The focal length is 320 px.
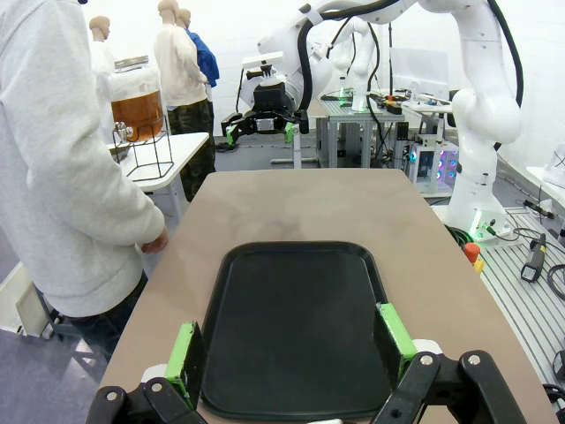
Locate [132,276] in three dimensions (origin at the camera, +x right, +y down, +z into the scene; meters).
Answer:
(-0.308, 0.094, 0.575)

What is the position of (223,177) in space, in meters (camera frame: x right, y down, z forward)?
(-0.186, -0.144, 0.896)

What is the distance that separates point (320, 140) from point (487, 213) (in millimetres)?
2547

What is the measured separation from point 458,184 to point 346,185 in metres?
0.319

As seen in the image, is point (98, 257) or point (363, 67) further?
point (363, 67)

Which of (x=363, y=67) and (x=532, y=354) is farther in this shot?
(x=363, y=67)

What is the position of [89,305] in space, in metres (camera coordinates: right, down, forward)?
(-0.369, 0.143, 0.501)

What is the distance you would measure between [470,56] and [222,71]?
12.325 ft

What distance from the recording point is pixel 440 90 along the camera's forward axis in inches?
79.48

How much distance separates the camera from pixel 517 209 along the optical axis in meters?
0.953

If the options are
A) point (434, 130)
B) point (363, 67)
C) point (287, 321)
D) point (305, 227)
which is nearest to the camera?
point (287, 321)

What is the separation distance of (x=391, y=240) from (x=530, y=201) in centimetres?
296.5

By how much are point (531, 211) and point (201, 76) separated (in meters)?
3.041

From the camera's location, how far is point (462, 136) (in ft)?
2.445

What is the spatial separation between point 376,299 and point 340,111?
2119mm

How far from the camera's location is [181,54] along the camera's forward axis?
1.838 m

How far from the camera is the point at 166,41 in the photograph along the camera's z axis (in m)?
1.827

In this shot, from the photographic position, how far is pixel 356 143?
114.86 inches

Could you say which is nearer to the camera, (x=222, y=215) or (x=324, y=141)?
(x=222, y=215)

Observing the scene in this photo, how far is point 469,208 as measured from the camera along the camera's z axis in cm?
77.6

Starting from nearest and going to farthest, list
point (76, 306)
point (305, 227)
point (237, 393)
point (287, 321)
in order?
point (237, 393) → point (287, 321) → point (76, 306) → point (305, 227)

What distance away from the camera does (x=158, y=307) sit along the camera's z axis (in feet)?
1.530

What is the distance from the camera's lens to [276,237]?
634 mm
